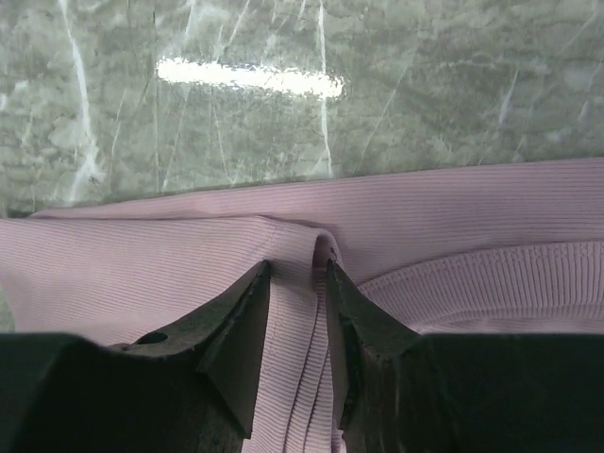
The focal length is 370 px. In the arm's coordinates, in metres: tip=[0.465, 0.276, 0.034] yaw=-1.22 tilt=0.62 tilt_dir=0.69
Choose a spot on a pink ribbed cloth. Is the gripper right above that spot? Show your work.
Pink ribbed cloth: pixel (478, 249)
Where the gripper would land: (296, 269)
Offset right in the picture ≈ 0.070 m
Offset up in the picture ≈ 0.011 m
Picture right, in the arm's axes = (cos(yaw), sin(yaw)) = (cos(-1.22), sin(-1.22)) = (0.344, -0.939)
Picture up, in the arm's axes = (-sin(yaw), cos(yaw)) = (0.939, 0.344)
Move = offset right · picture right + offset up · picture up = 0.070 · (0.344, -0.939) + 0.011 · (0.939, 0.344) = (0.034, -0.062) m
Goal = tip + move = (0.465, 0.276) + (0.034, -0.062) = (0.499, 0.214) m
Length of the move = √(0.034² + (-0.062)²) = 0.071 m
Lined up (within 0.02 m)? 0.071 ≥ 0.02, so no
